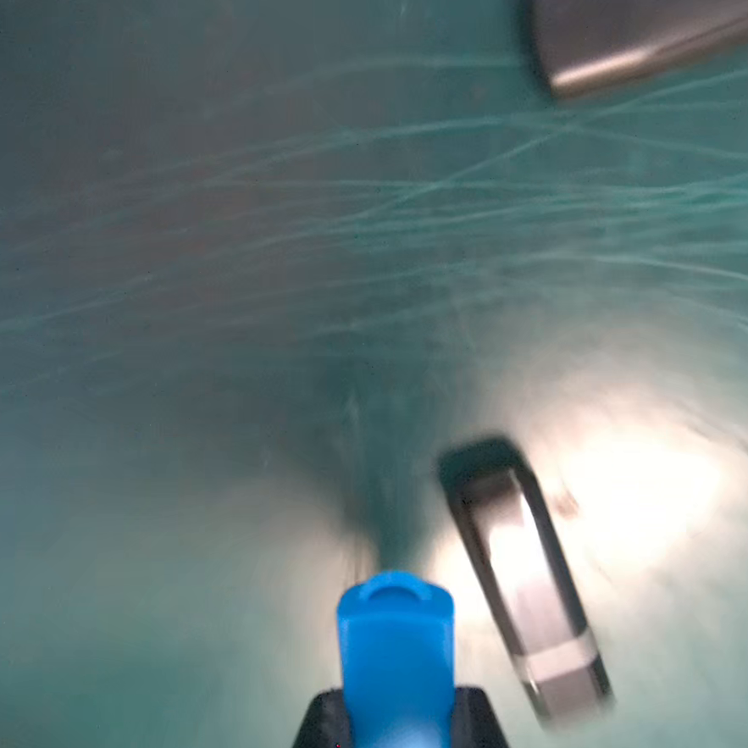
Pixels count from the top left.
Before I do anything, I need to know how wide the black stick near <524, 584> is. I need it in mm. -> 18 mm
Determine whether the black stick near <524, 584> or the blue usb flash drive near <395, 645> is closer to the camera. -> The blue usb flash drive
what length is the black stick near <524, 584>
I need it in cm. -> 6.3 cm
